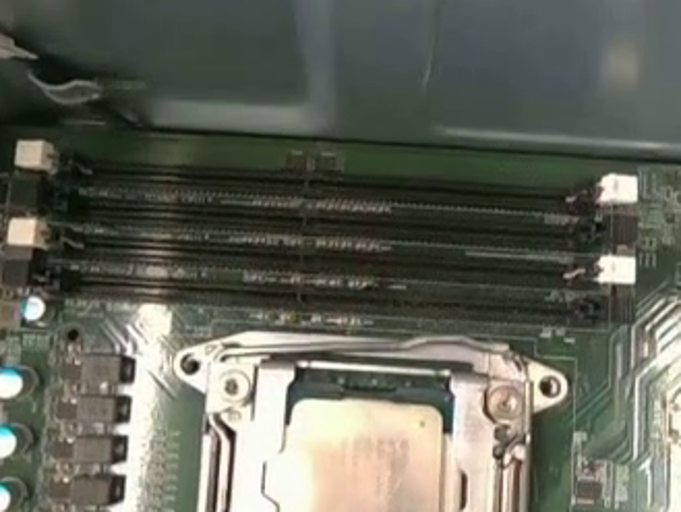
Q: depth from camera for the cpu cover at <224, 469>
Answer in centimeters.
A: 20.5 centimeters
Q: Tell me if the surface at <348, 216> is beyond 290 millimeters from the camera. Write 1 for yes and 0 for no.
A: 0
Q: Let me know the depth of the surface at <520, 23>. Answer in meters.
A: 0.158 meters
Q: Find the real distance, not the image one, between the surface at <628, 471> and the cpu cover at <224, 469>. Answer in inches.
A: 4.1 inches
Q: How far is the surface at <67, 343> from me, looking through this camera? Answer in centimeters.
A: 21.7 centimeters
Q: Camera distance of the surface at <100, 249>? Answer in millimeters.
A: 219 millimeters
